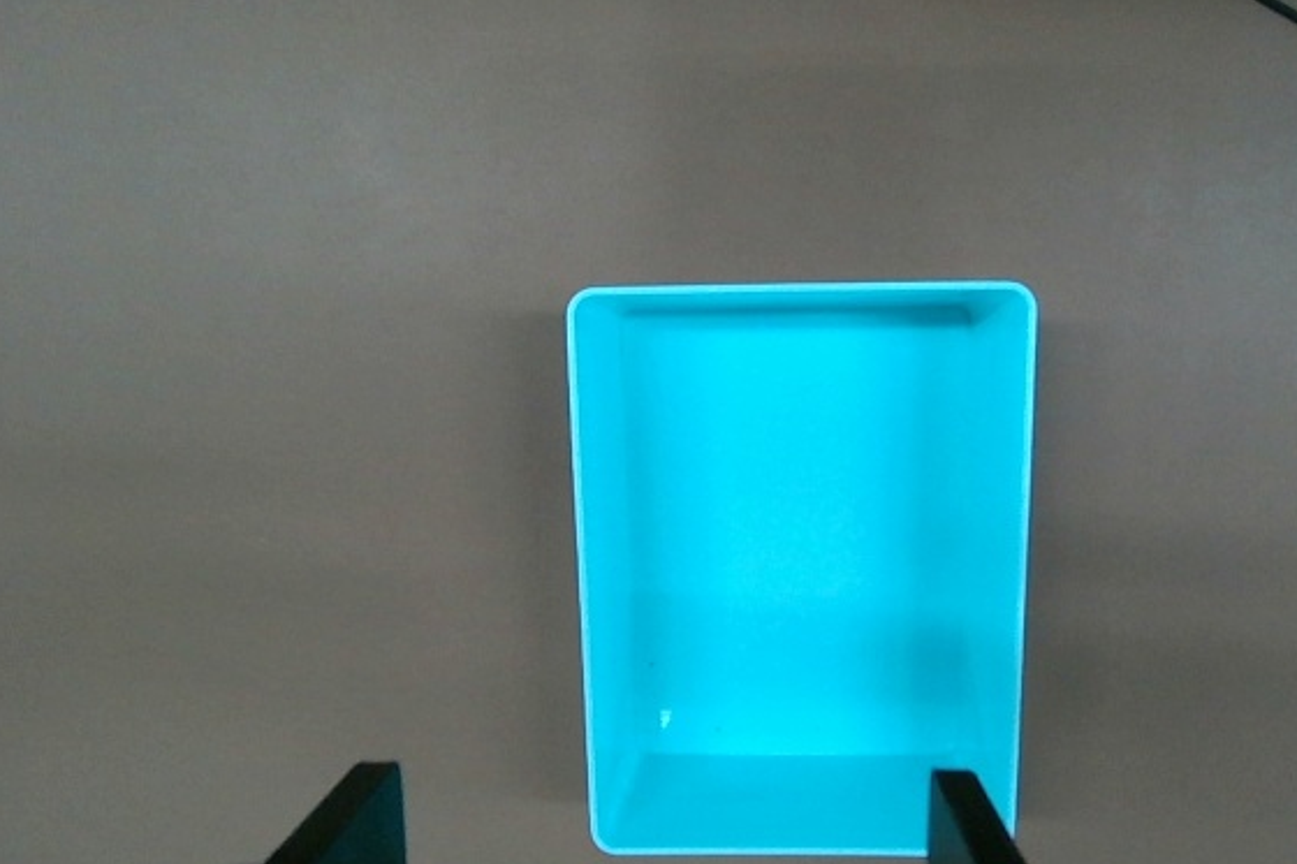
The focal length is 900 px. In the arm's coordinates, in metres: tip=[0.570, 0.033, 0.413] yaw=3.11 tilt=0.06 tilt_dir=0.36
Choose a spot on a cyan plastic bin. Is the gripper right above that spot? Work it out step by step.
Cyan plastic bin: at (802, 457)
Spot straight below the gripper: (746, 466)
Gap right in the image ≈ 0.035 m
Gap up in the image ≈ 0.005 m
Image right, in the arm's axes = (cos(yaw), sin(yaw)) = (cos(3.11), sin(3.11)) = (-1.000, 0.032)
Image up, in the arm's axes = (-sin(yaw), cos(yaw)) = (-0.032, -1.000)
Move = gap right × image right + gap up × image up = 0.035 × (-1.000, 0.032) + 0.005 × (-0.032, -1.000) = (-0.035, -0.004) m
New position = tip + move = (0.570, 0.033) + (-0.035, -0.004) = (0.535, 0.029) m
Length of the move = √((-0.035)² + (-0.004)²) = 0.035 m
Lined up (within 0.02 m)? 0.035 ≥ 0.02, so no
